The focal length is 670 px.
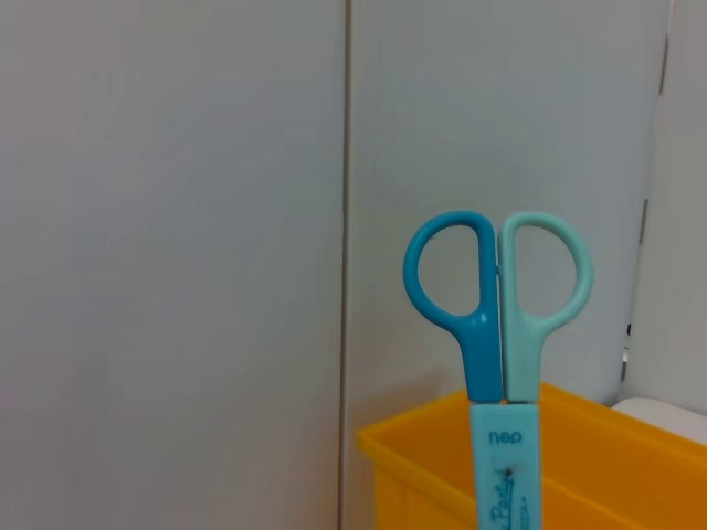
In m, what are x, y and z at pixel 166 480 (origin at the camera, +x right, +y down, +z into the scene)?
(-0.088, 0.105, 0.333)

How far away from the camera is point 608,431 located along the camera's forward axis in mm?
387

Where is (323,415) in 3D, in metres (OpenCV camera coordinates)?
(-0.014, 0.088, 0.400)

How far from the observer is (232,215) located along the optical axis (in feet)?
1.069

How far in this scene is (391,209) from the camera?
0.402 m

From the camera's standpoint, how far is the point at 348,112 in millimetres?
363

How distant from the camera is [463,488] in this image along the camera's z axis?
42.3cm

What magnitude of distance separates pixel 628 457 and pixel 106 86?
12.93 inches

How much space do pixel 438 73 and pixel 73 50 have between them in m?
0.217

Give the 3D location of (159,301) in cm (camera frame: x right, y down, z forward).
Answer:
(-8.6, 1.6, 31.0)

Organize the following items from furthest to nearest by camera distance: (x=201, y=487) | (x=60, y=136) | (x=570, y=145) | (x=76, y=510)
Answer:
1. (x=570, y=145)
2. (x=201, y=487)
3. (x=76, y=510)
4. (x=60, y=136)

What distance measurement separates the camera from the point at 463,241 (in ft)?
1.506

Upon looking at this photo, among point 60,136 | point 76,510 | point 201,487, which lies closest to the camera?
point 60,136

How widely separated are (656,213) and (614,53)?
0.173m

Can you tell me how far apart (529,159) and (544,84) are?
5.4 centimetres

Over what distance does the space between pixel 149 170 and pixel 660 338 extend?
1.807 feet

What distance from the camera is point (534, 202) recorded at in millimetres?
510

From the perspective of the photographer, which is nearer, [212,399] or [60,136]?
[60,136]

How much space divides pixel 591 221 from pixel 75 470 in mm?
451

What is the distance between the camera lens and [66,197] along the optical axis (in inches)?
10.70

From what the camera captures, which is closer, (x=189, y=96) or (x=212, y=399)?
(x=189, y=96)

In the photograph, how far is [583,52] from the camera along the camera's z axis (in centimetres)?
51.2
